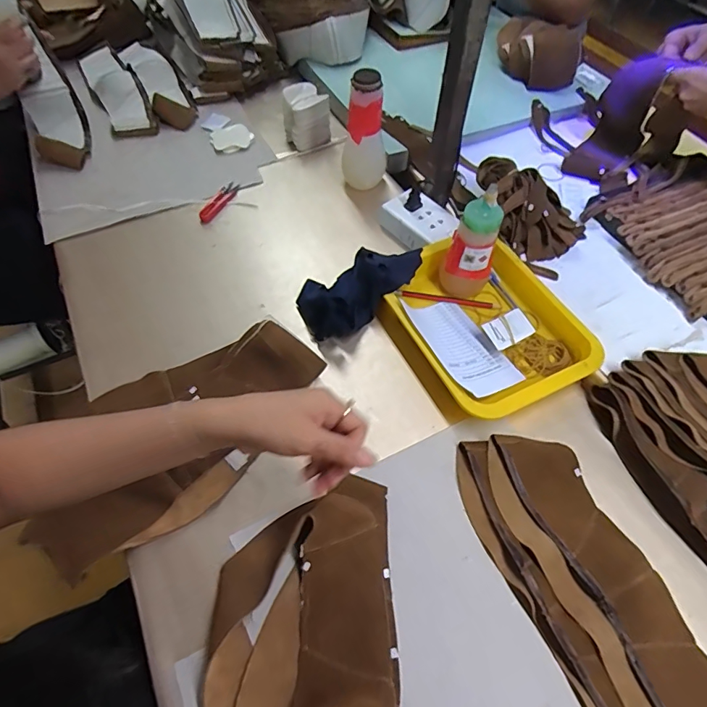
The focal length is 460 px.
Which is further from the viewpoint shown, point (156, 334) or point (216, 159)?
point (216, 159)

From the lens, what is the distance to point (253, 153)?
804mm

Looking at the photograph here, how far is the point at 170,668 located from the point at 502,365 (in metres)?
0.458

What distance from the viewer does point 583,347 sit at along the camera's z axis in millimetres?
557

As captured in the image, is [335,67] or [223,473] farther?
[335,67]

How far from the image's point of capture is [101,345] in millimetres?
604

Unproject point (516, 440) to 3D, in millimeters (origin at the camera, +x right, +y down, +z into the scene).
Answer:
(177, 94, 494)

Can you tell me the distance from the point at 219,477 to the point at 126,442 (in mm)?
141

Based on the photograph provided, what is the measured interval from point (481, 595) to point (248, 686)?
0.716ft

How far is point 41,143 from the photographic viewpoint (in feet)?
2.477

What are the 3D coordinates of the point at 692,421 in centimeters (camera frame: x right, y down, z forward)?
(36.5, 7.4, 49.2)

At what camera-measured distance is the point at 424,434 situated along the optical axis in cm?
53.2

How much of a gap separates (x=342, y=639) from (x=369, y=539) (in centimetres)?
8.6

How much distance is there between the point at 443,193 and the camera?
2.272ft

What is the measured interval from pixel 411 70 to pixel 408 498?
0.901 m

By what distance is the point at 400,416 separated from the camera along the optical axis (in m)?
0.542

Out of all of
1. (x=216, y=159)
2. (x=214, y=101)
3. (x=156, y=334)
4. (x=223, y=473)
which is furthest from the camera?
(x=214, y=101)

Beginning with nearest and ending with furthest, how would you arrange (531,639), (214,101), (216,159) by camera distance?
(531,639) → (216,159) → (214,101)

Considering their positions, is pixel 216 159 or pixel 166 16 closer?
pixel 216 159

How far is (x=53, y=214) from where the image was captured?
27.74 inches

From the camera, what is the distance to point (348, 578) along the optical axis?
0.425 metres

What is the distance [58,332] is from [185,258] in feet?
1.928

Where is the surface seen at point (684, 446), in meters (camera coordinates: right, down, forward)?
(0.341, 0.096, 0.471)
